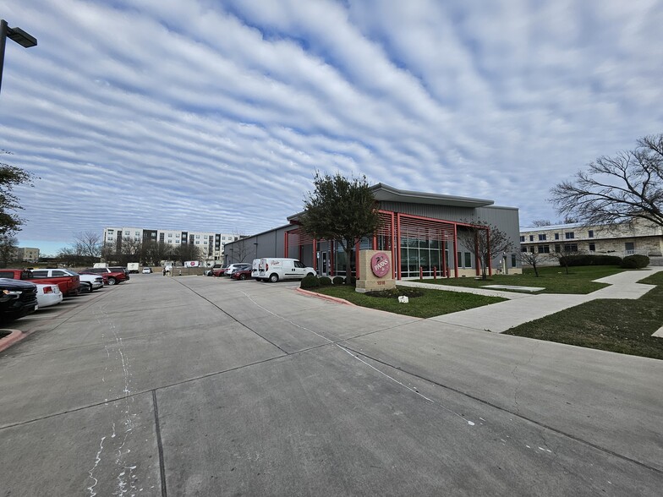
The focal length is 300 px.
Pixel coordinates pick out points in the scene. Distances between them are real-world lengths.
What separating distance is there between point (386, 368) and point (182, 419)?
2.77 metres

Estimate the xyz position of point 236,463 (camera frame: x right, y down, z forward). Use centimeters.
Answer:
(-77, 174, 244)

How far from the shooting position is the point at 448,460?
8.06ft

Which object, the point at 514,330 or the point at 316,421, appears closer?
the point at 316,421

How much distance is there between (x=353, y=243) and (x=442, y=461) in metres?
16.1

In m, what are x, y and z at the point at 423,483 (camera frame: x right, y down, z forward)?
(0.67, 1.70, 2.19)

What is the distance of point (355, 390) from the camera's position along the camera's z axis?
3.82 meters

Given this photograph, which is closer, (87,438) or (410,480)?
(410,480)

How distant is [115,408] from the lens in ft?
11.3

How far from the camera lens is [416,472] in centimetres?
231

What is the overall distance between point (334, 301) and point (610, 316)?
853 centimetres

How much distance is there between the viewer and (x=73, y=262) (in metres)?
65.2

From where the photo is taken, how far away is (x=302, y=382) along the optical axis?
13.3ft

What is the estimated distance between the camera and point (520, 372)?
435 centimetres

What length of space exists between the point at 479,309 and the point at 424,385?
21.4ft

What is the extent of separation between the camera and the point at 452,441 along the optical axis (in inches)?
107

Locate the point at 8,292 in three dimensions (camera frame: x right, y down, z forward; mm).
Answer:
(-8761, 1206, 8211)

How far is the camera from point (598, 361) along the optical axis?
15.6 ft

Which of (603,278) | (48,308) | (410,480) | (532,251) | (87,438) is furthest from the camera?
(532,251)

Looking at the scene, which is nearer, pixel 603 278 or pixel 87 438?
pixel 87 438

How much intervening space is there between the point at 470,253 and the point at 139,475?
1298 inches

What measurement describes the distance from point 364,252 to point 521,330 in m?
8.50

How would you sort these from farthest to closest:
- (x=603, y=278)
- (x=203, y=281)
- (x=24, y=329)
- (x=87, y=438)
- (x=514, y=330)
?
(x=203, y=281) > (x=603, y=278) > (x=24, y=329) > (x=514, y=330) > (x=87, y=438)
